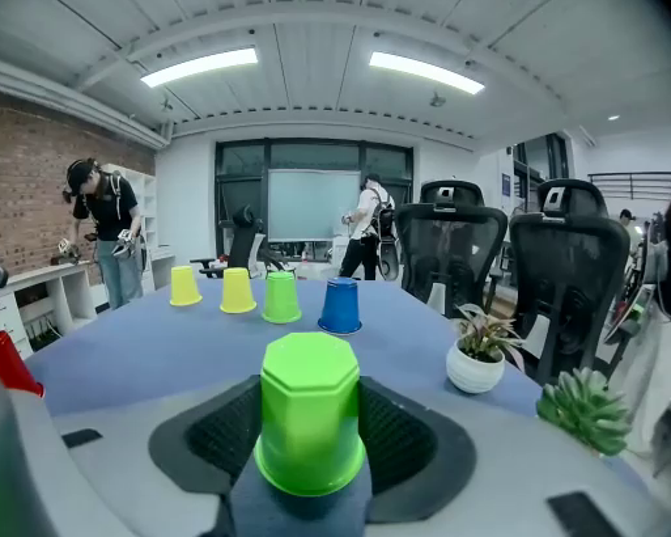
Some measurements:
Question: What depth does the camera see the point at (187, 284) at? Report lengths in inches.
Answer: About 13.9 in.

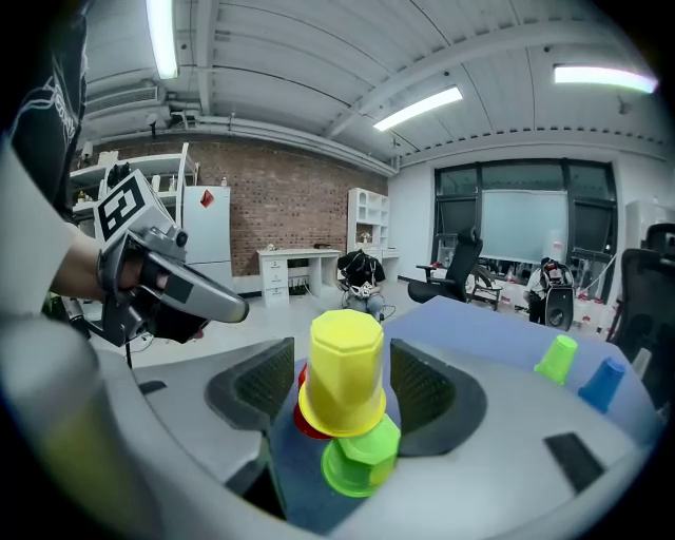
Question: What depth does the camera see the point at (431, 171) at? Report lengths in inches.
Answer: About 111.6 in.

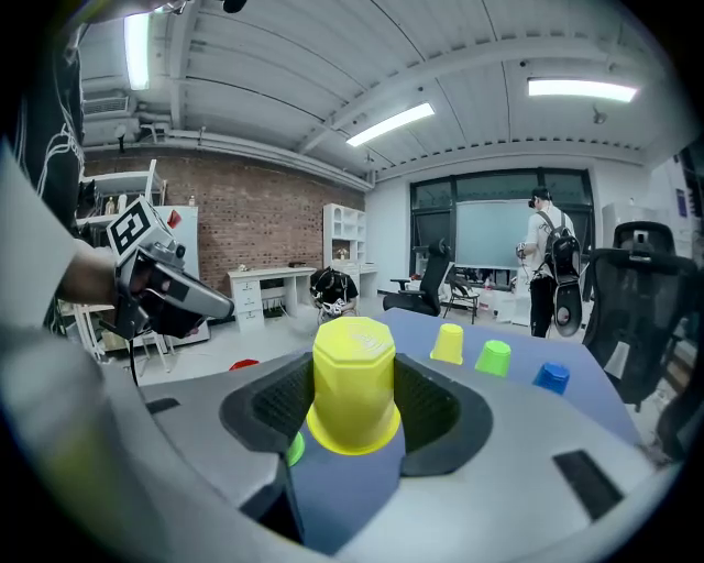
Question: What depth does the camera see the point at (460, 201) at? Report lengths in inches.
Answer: About 111.2 in.

